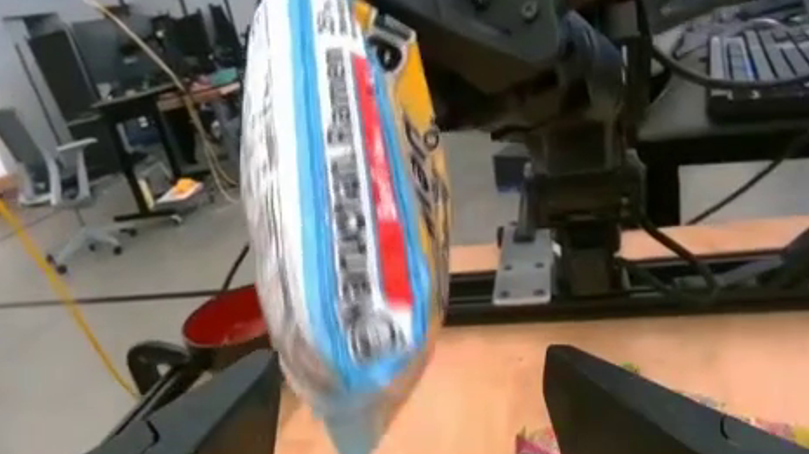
(1) Tell me the sideways distance I'd have to cover to line up with the packet near (x=341, y=173). Tell me briefly.
Solution: Roughly 13 mm left.
(2) What's the approach distance from the fingertips to the packet near (x=341, y=173)? Tell me briefly.
Solution: Looks like 19 mm.
